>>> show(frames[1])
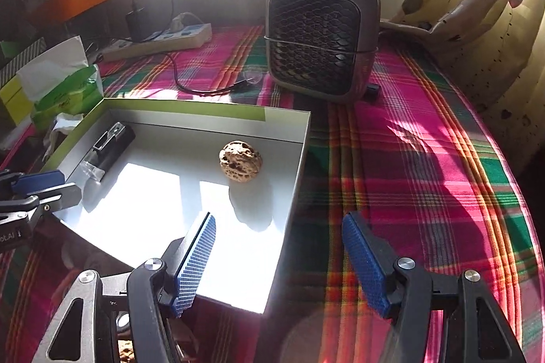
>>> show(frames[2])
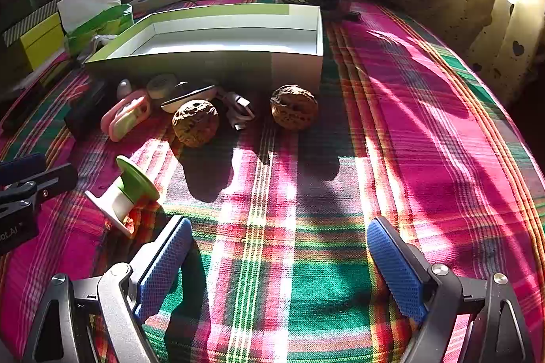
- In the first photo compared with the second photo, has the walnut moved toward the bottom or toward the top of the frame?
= toward the bottom
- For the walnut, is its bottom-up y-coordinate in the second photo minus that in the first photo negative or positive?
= positive
